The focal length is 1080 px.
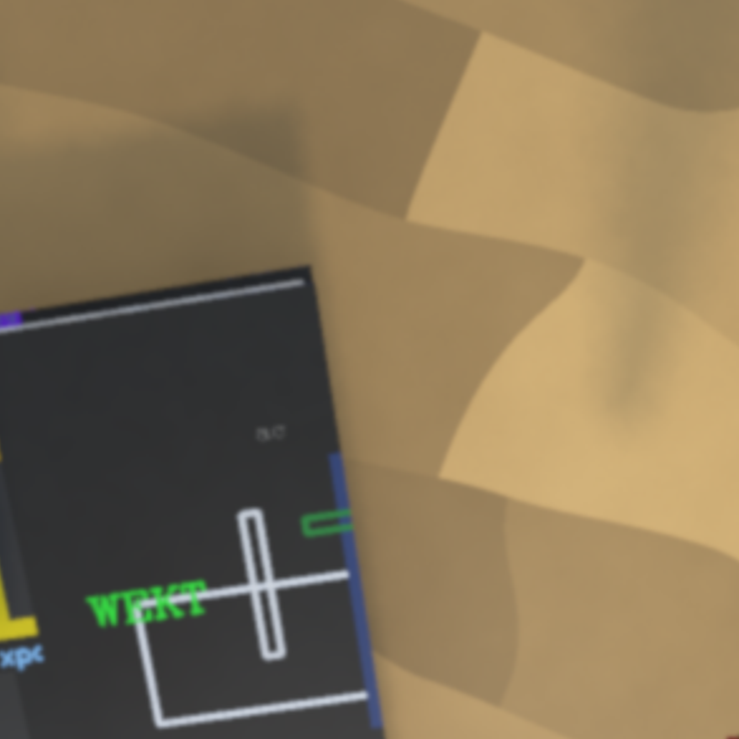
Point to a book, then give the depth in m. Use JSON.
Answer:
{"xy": [41, 601], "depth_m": 0.142}

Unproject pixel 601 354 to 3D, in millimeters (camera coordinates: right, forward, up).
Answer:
(35, 168, 2)

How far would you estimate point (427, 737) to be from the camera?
0.178 metres

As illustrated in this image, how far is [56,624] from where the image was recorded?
14.3 cm

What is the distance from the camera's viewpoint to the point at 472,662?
0.176m

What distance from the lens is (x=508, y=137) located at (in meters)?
0.161

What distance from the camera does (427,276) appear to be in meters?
0.163

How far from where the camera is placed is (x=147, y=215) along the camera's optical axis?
0.520 ft

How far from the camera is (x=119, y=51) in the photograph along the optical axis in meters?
0.154

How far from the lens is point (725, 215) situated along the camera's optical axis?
165 millimetres
